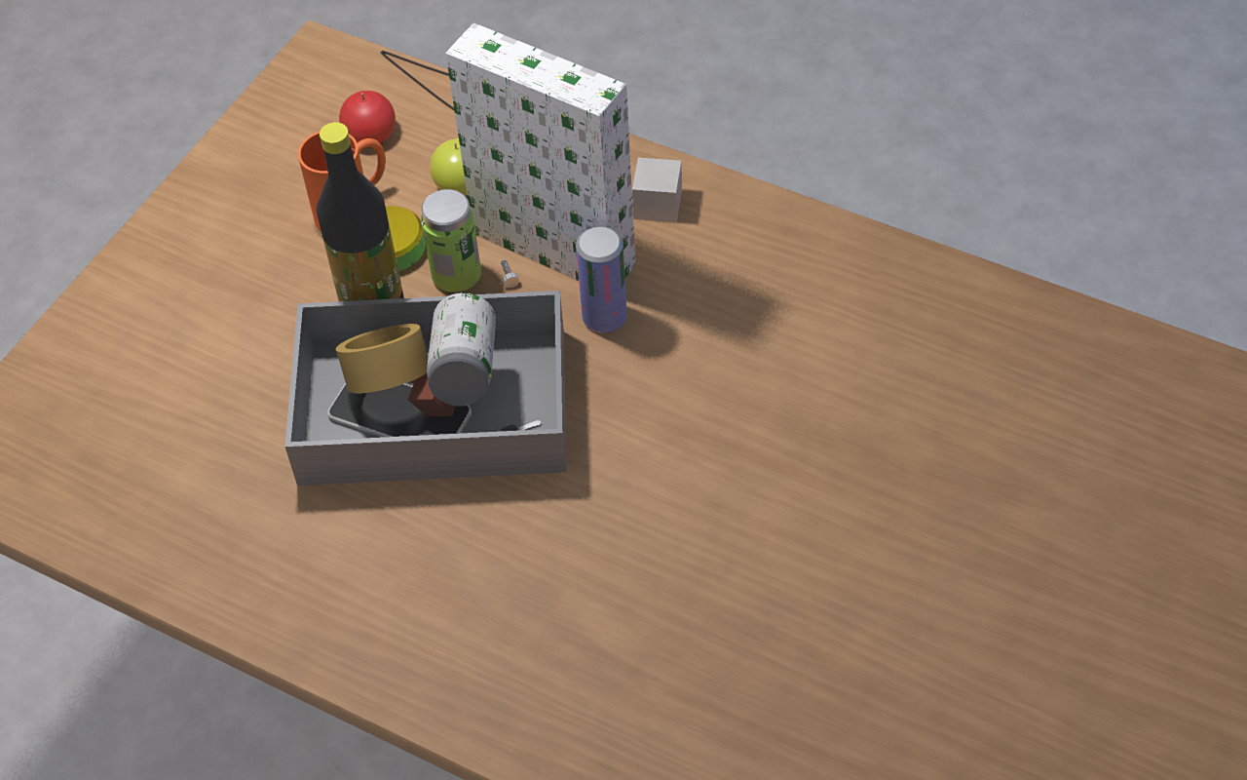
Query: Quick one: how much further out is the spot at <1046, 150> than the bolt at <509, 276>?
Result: 1.32 m
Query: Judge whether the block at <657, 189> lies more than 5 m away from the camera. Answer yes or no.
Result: no
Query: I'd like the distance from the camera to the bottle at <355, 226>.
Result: 2.07 m
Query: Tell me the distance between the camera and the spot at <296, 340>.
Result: 2.13 m
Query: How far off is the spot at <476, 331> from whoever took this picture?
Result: 2.06 m
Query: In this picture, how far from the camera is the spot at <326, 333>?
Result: 2.19 m
